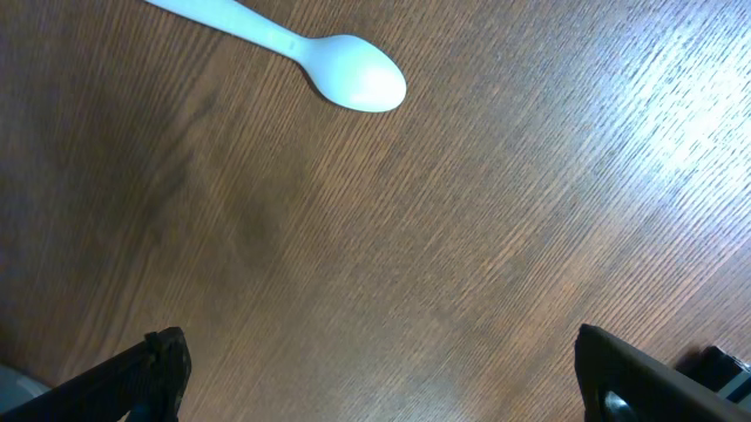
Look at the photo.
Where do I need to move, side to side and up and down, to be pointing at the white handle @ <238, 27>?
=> Left: 70 millimetres, up: 76 millimetres.
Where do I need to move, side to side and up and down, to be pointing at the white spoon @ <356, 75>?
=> Left: 9 millimetres, up: 53 millimetres.
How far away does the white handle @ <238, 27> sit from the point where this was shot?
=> 195 millimetres.
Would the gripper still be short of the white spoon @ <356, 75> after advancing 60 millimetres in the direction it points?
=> Yes.
